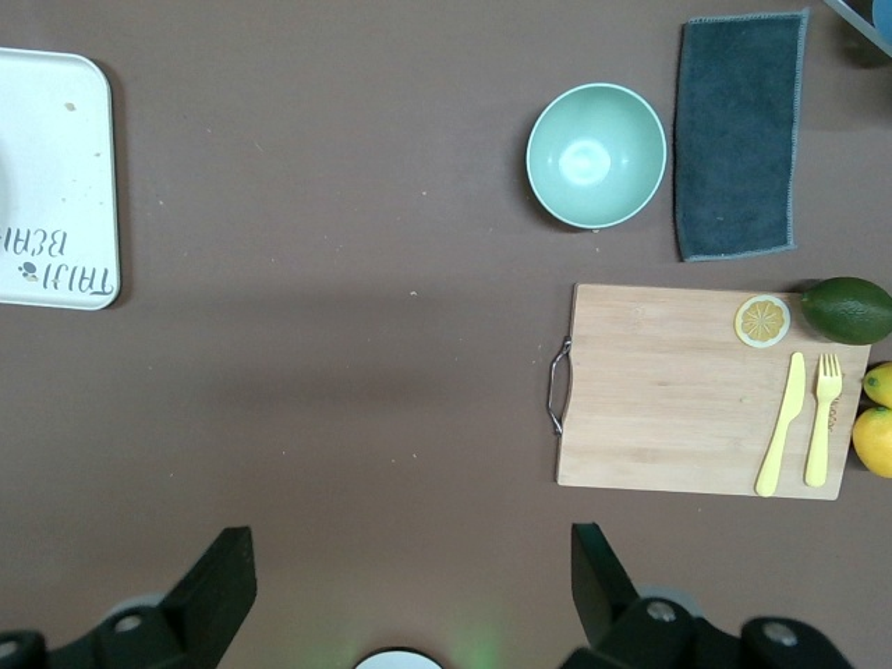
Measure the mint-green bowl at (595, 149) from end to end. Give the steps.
Actual size ≈ 13.3 cm
Endpoints: (545, 206), (647, 105)
Apparent size = √((647 − 545)² + (206 − 105)²) = 144 px
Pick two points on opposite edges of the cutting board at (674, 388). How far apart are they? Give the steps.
Actual size ≈ 32.3 cm
Endpoints: (570, 383), (857, 399)
Apparent size = √((857 − 570)² + (399 − 383)²) = 287 px
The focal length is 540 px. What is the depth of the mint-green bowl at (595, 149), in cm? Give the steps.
Depth = focal length × actual size ÷ apparent size = 540 × 13.3 ÷ 144 = 49.9 cm
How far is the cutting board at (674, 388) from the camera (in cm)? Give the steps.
Depth = focal length × actual size ÷ apparent size = 540 × 32.3 ÷ 287 = 60.8 cm
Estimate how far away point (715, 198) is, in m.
0.566
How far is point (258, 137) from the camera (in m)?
0.567
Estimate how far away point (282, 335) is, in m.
0.611
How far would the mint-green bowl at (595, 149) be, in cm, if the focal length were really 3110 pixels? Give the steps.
Depth = focal length × actual size ÷ apparent size = 3110 × 13.3 ÷ 144 = 287.2 cm
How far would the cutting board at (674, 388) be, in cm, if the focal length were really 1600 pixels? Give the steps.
Depth = focal length × actual size ÷ apparent size = 1600 × 32.3 ÷ 287 = 180.1 cm
